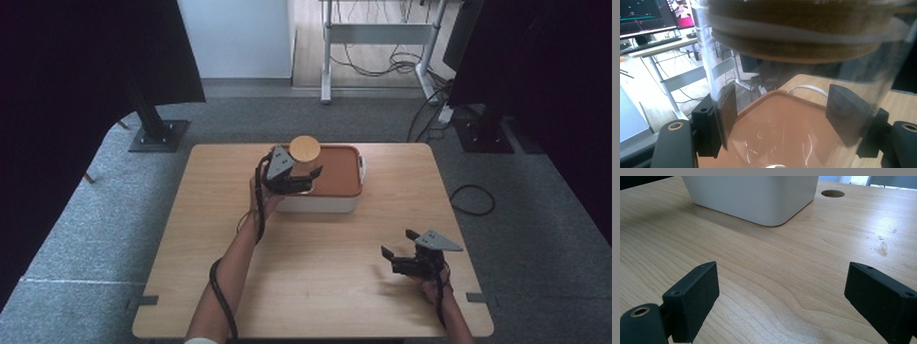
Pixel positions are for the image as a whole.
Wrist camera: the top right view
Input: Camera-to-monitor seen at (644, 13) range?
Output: 1.34 metres
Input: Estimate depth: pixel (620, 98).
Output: 1.30 metres
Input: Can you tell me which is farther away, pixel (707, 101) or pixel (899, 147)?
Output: pixel (707, 101)
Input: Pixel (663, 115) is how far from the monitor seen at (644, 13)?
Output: 1.04 metres
